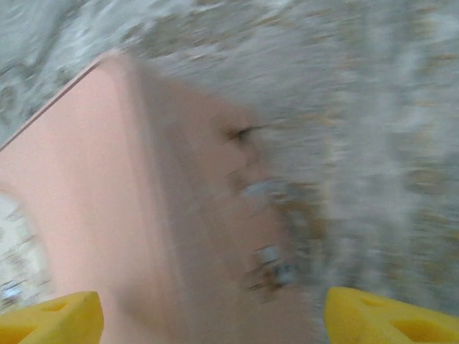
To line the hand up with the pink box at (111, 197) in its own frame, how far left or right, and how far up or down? Left 3 centimetres and up 3 centimetres
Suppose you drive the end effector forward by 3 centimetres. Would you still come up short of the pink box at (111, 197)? No
